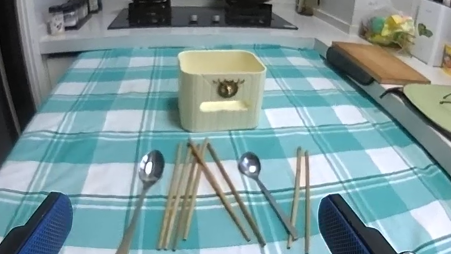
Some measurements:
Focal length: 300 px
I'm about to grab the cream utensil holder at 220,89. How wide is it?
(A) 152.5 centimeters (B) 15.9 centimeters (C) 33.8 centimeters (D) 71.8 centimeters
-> B
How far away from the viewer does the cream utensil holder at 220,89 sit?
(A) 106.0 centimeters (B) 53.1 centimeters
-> B
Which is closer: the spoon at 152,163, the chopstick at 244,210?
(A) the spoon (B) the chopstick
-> B
